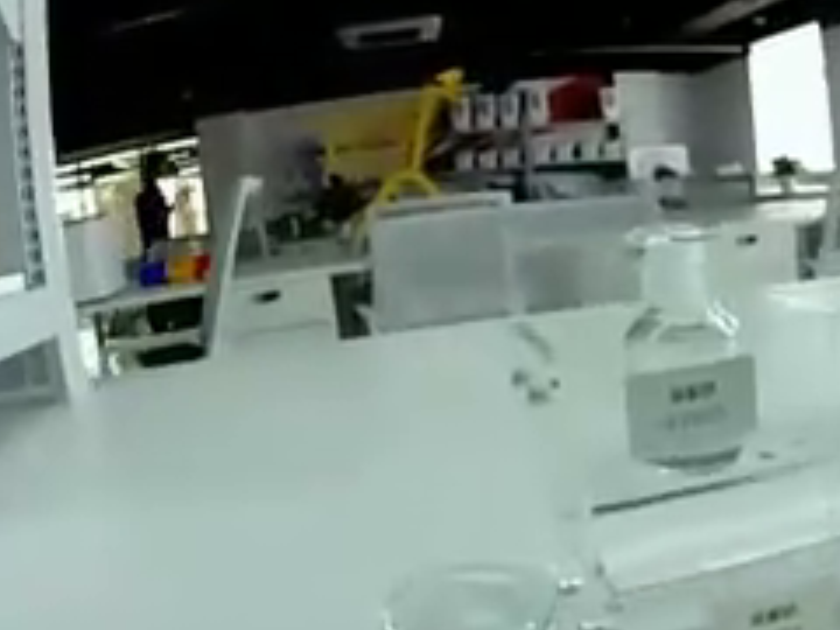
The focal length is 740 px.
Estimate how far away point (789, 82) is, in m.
5.020
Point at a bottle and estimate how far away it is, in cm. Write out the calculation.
Pixel: (687, 369)
Endpoints: (684, 228), (695, 470)
Apparent span = sqrt((695 - 684)**2 + (470 - 228)**2) = 242 px
Real span ~ 8.6 cm
Distance from the camera = focal length * real span / apparent span = 740 * 8.6 / 242 = 26.3 cm
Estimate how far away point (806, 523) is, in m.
0.232
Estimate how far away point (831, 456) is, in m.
0.246
